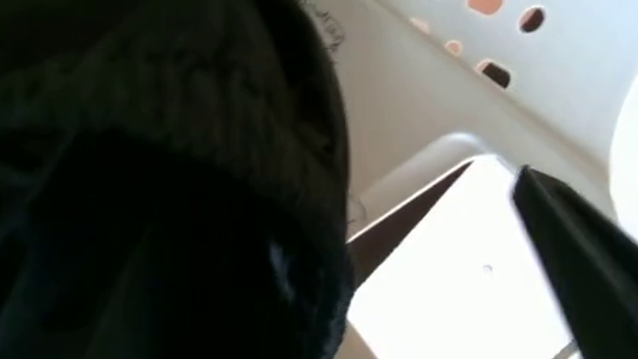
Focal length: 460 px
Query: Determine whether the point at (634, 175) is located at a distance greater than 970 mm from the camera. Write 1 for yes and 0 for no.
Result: 0
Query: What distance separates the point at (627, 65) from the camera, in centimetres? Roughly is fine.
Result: 24
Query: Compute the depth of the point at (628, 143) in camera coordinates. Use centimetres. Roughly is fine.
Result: 53
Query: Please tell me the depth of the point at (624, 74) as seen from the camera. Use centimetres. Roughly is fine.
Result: 24
